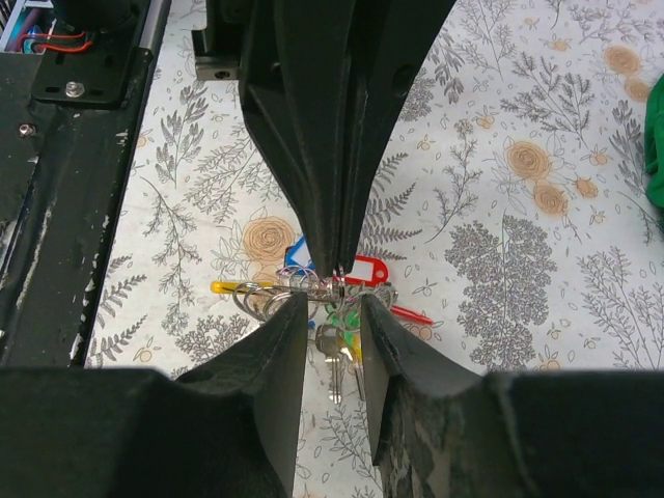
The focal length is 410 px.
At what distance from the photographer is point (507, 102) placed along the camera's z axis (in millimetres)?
378

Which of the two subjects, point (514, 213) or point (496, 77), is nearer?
point (514, 213)

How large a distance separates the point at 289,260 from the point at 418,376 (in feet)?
0.743

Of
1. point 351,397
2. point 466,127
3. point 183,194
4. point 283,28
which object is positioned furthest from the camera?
point 466,127

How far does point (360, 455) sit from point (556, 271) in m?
0.205

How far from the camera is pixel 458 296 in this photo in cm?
30.3

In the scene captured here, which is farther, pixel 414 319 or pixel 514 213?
pixel 514 213

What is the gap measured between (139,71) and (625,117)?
1.481ft

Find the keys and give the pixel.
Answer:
[342, 327]

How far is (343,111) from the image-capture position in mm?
125

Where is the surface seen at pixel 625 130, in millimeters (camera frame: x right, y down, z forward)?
(273, -116, 378)

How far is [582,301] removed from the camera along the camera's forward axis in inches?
12.22

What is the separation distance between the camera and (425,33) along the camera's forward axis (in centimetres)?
11.3

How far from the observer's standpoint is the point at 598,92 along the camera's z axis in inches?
15.48

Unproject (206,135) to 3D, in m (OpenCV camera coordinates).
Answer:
(-0.107, -0.098, 0.336)

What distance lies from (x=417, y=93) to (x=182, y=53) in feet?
0.716

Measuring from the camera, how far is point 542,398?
3.3cm

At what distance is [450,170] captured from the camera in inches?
13.55
